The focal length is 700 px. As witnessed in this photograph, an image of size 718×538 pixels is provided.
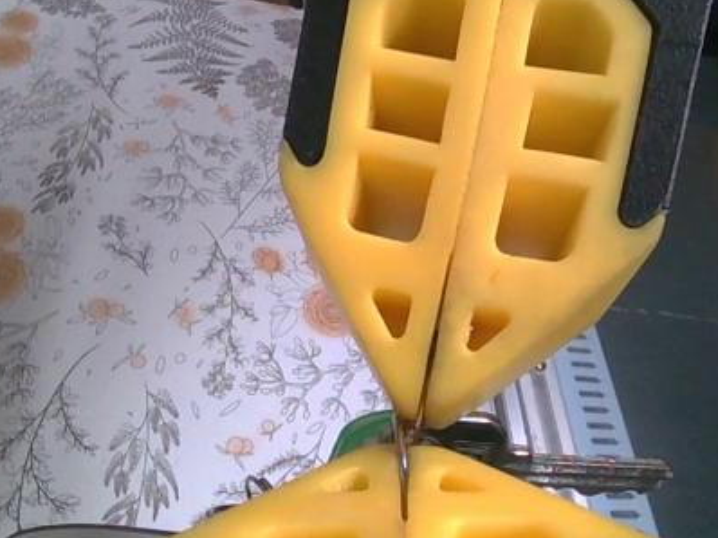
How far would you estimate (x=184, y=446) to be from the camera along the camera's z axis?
0.38 metres

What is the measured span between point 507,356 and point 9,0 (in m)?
0.62

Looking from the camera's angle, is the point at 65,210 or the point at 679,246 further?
the point at 679,246

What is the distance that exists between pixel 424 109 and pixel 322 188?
1.8 cm

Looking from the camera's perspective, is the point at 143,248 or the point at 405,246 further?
the point at 143,248

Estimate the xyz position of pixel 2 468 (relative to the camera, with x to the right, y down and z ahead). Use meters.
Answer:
(-0.172, 0.096, 0.352)

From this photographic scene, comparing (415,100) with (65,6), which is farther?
(65,6)

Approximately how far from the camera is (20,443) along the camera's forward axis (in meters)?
0.36

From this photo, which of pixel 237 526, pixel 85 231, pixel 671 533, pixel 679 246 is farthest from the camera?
pixel 679 246

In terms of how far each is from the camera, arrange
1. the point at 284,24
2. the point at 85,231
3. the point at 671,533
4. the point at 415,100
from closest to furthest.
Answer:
the point at 415,100, the point at 671,533, the point at 85,231, the point at 284,24

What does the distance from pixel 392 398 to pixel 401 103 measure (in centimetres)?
4.0

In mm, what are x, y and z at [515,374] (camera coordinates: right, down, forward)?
(21, 14, 96)

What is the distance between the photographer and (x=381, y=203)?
102 mm

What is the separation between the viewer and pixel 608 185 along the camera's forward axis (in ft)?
0.29

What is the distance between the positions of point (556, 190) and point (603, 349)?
16.40 inches

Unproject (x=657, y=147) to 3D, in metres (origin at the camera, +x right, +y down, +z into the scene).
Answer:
(0.038, -0.015, 0.086)

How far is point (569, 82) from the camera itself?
0.288 feet

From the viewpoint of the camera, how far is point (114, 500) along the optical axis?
353mm

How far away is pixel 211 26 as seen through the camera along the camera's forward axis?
612 millimetres

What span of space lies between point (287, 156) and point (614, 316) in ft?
1.47

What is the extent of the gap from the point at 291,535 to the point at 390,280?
3.3 centimetres

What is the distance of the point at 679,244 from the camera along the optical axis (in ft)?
1.83

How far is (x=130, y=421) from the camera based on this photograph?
1.245 feet
